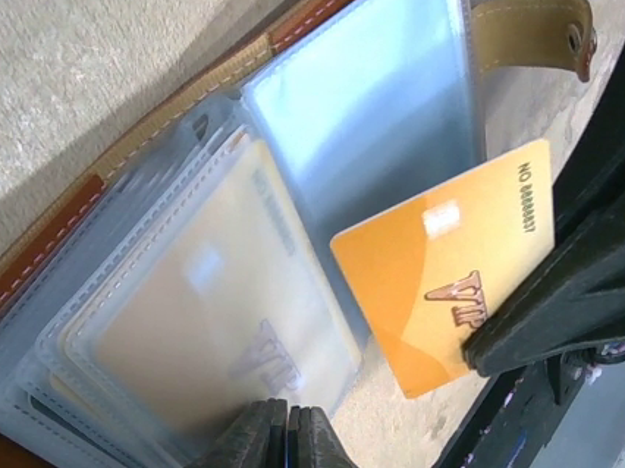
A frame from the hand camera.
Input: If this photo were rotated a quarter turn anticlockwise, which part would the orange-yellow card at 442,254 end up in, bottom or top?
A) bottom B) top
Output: B
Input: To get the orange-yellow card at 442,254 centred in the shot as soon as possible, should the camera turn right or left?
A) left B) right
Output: B
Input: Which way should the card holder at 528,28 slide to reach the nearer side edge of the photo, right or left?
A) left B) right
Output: B
